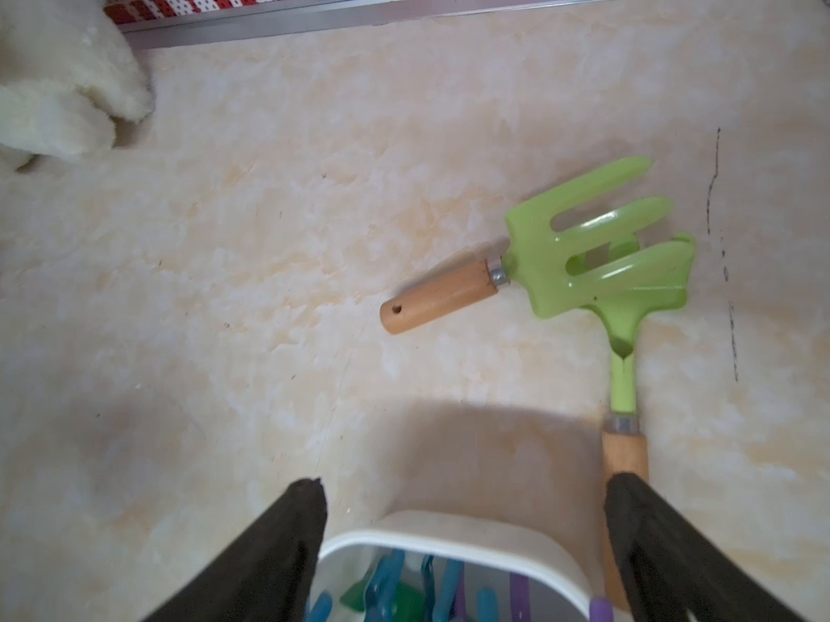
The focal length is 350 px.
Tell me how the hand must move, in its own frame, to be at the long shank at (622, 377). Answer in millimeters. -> 91 millimeters right, 36 millimeters down and 101 millimeters forward
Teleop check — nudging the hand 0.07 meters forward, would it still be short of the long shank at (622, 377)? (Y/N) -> Y
